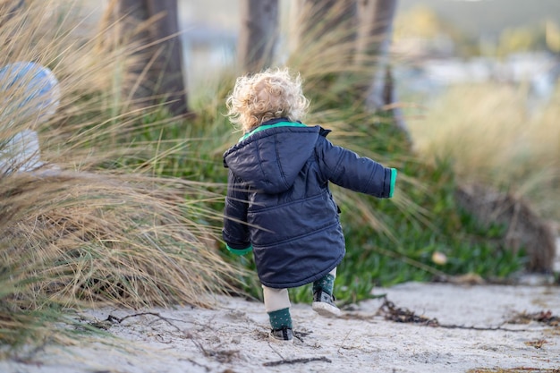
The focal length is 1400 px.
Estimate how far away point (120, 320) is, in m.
6.303
